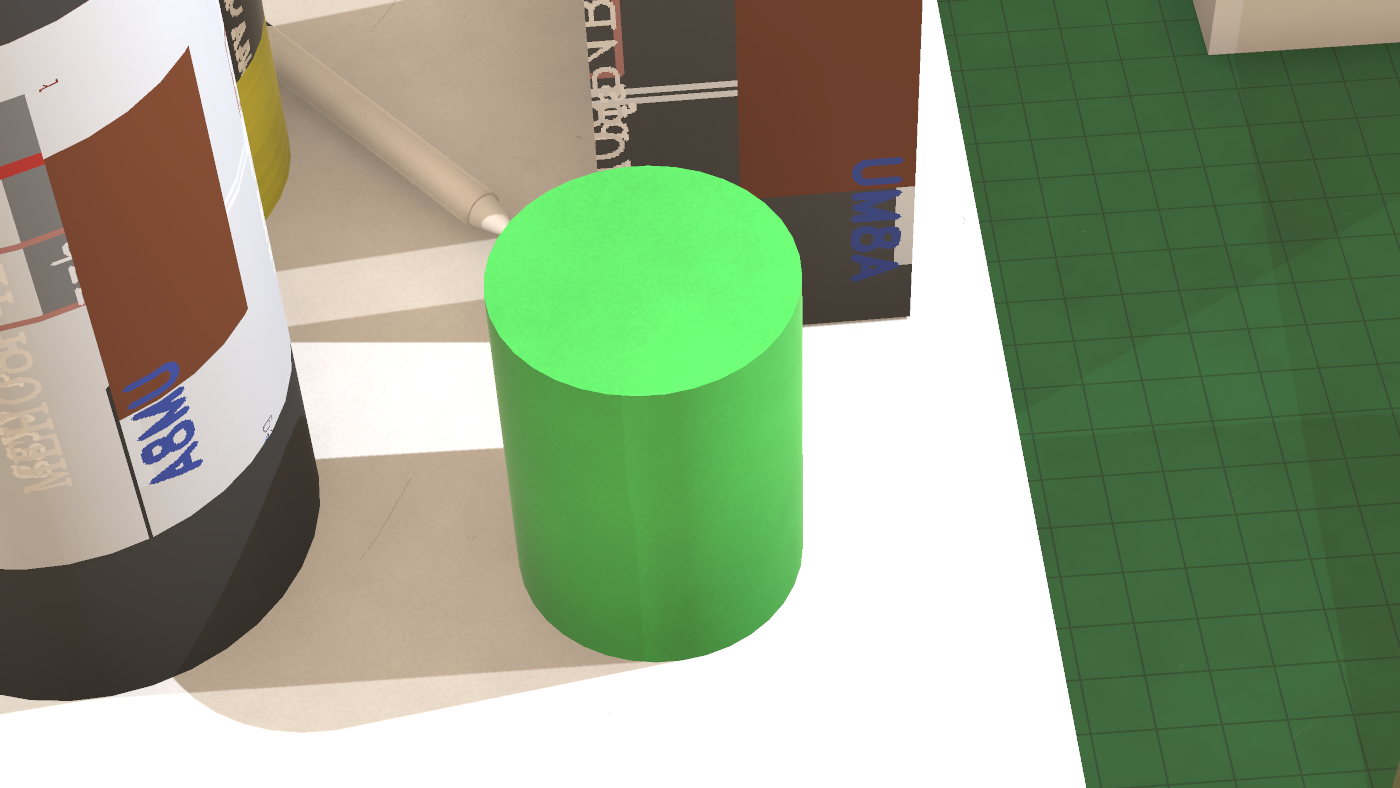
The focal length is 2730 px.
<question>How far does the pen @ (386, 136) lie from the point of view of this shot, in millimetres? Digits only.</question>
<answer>593</answer>
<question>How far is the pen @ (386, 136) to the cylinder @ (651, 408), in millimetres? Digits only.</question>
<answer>162</answer>
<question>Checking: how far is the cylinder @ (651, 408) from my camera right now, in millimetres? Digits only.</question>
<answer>455</answer>
